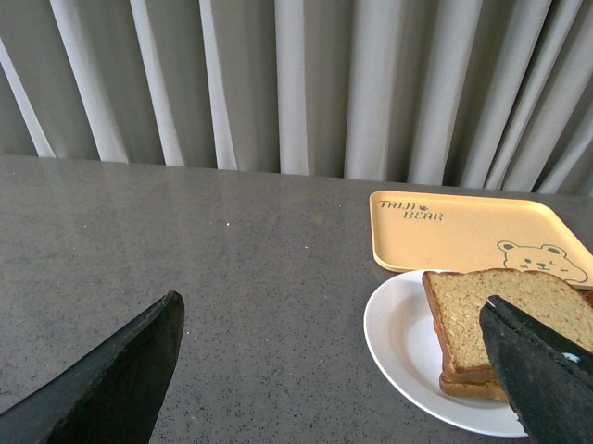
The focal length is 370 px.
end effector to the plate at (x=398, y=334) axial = 8.0 in
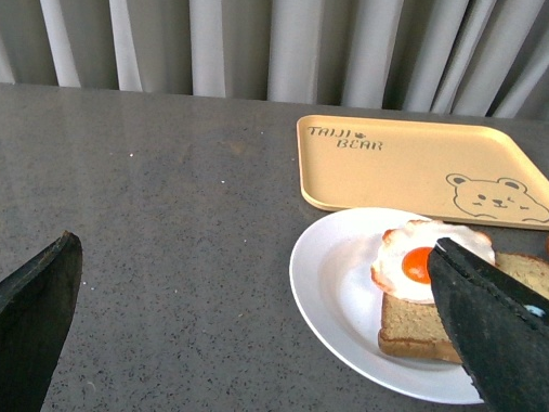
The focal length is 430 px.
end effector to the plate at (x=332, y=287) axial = 7.8 in
